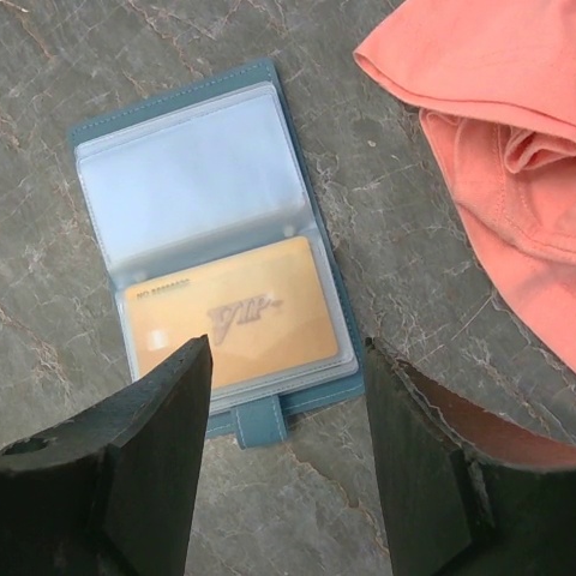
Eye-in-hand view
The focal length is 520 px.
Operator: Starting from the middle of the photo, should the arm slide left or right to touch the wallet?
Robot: Left.
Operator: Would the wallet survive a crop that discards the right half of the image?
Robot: Yes.
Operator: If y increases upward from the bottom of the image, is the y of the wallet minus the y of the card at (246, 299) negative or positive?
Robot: Positive.
